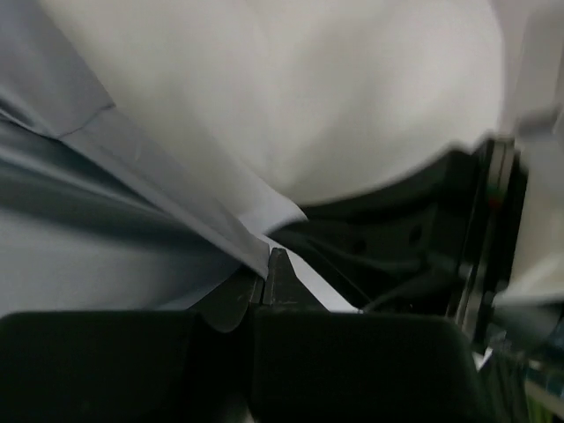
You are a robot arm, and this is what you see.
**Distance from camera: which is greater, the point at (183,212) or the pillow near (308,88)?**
The pillow near (308,88)

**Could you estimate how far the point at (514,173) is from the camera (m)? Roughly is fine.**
0.12 metres

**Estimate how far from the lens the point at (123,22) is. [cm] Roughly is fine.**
16 centimetres

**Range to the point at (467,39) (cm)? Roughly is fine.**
29 centimetres

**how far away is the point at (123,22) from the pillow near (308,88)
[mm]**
111 millimetres

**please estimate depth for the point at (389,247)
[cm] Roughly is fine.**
13 centimetres

